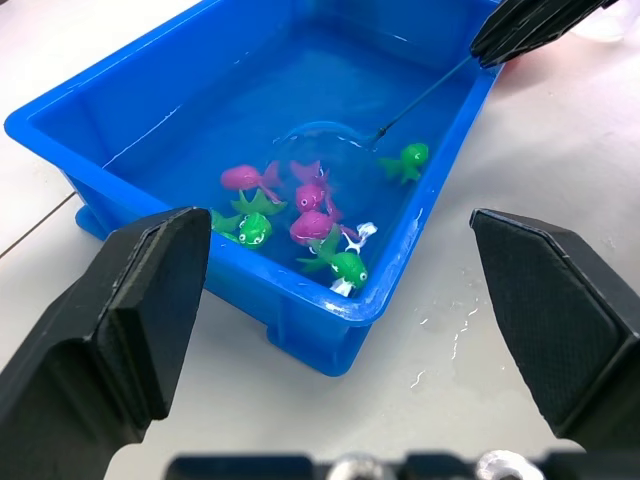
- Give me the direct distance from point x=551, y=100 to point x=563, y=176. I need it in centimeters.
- 10.7 cm.
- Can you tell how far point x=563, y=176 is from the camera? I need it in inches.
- 13.1 in.
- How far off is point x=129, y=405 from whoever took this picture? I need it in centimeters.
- 6.2 cm.
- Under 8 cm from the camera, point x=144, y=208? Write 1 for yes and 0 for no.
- 0
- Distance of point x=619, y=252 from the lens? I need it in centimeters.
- 28.9 cm.
